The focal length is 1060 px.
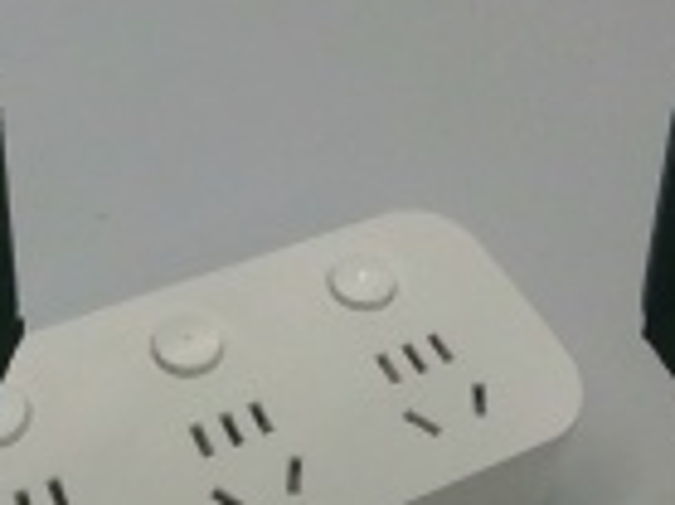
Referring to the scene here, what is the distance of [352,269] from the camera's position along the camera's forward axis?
0.238 m

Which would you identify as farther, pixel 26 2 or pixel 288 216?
pixel 26 2

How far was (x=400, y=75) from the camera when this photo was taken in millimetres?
340

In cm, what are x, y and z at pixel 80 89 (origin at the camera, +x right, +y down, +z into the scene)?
(-8.1, -5.1, 32.5)

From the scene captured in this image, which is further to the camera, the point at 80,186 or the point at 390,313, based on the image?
the point at 80,186

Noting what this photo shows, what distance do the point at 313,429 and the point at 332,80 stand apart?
0.155 metres

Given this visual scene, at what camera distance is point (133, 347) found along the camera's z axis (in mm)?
220

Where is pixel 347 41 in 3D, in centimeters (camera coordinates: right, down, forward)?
(0.3, -7.0, 35.0)

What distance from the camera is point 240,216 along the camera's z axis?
0.293m

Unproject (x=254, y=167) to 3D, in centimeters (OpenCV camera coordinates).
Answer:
(-2.5, -2.5, 30.7)

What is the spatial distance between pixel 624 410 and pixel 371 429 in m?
0.077

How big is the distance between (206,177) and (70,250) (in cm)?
4.6

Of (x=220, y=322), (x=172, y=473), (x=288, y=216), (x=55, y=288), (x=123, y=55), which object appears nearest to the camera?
(x=172, y=473)

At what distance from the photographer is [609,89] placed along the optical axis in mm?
342

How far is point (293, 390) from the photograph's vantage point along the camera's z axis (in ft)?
0.713

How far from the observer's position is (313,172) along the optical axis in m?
0.308

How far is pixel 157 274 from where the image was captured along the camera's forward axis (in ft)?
0.908

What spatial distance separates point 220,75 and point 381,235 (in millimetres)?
112

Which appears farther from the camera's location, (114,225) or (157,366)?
(114,225)

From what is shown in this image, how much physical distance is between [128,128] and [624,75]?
0.160 metres

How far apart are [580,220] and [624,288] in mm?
26

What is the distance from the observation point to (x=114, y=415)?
0.209m

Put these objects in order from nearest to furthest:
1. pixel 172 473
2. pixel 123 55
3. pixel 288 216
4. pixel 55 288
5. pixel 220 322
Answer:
pixel 172 473 → pixel 220 322 → pixel 55 288 → pixel 288 216 → pixel 123 55
